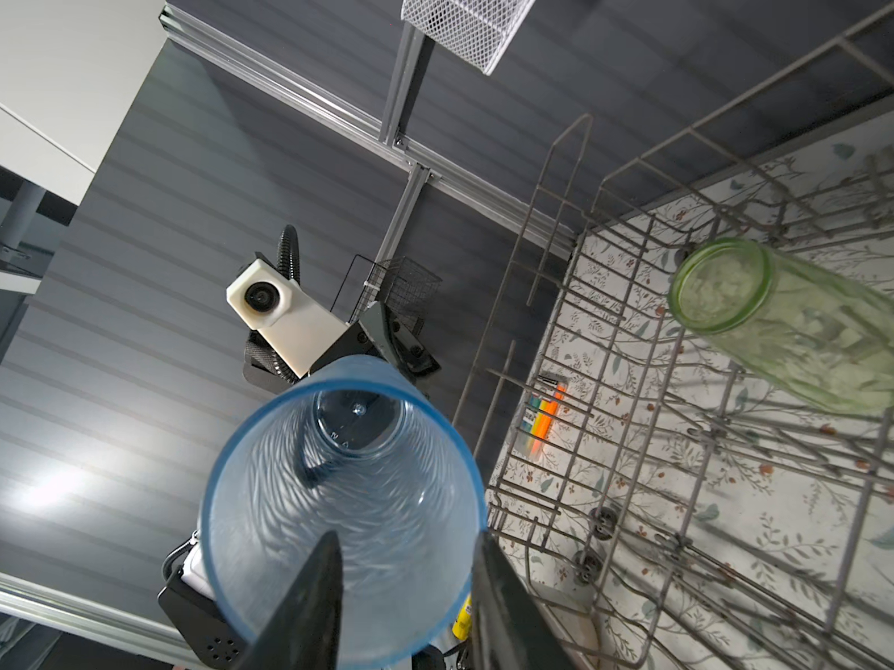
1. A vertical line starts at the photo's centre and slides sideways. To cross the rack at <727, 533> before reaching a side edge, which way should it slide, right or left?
right
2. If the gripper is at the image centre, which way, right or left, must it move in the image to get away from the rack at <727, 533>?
left
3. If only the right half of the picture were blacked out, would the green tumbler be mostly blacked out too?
yes
